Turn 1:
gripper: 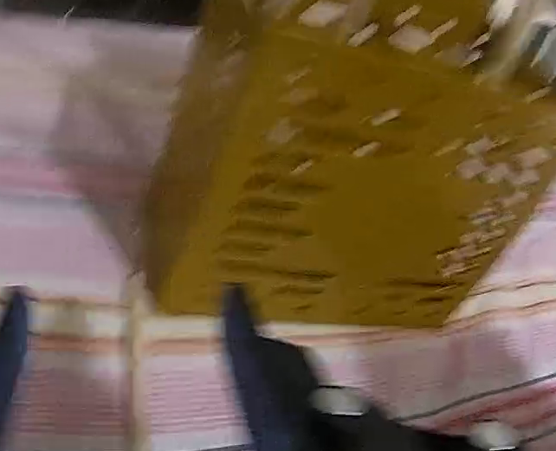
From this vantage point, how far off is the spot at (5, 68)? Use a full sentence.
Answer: The camera sees the spot at (5, 68) at a depth of 266 millimetres.
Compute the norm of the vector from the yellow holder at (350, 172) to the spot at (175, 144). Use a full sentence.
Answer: The real-world distance between the yellow holder at (350, 172) and the spot at (175, 144) is approximately 82 millimetres.
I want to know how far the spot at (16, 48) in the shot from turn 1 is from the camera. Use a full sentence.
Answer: Along the camera's viewing axis, the spot at (16, 48) in the shot from turn 1 is 280 millimetres out.
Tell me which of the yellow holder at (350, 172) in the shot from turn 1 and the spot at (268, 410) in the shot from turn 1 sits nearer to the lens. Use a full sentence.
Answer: From the camera's viewpoint, the closer of the yellow holder at (350, 172) in the shot from turn 1 and the spot at (268, 410) in the shot from turn 1 is the spot at (268, 410) in the shot from turn 1.
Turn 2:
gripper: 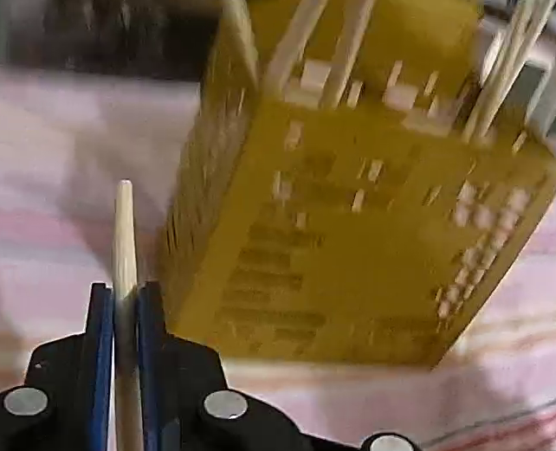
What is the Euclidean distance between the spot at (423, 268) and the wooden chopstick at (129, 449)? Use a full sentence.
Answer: The vector from the spot at (423, 268) to the wooden chopstick at (129, 449) has a length of 147 millimetres.
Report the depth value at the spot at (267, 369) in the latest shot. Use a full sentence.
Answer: The spot at (267, 369) in the latest shot is at a depth of 240 millimetres.
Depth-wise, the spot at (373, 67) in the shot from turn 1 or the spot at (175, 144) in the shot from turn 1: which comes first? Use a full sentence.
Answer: Comparing the spot at (373, 67) in the shot from turn 1 and the spot at (175, 144) in the shot from turn 1, the smaller distance from the camera belongs to the spot at (373, 67) in the shot from turn 1.
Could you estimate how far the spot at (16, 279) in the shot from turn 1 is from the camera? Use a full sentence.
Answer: In camera coordinates, the spot at (16, 279) in the shot from turn 1 has a depth of 192 millimetres.
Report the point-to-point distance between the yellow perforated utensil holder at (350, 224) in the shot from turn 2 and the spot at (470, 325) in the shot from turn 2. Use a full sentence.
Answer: The actual distance between the yellow perforated utensil holder at (350, 224) in the shot from turn 2 and the spot at (470, 325) in the shot from turn 2 is close to 161 millimetres.
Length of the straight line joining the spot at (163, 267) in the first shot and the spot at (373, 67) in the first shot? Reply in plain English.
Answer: Straight-line distance, the spot at (163, 267) in the first shot to the spot at (373, 67) in the first shot: 114 millimetres.
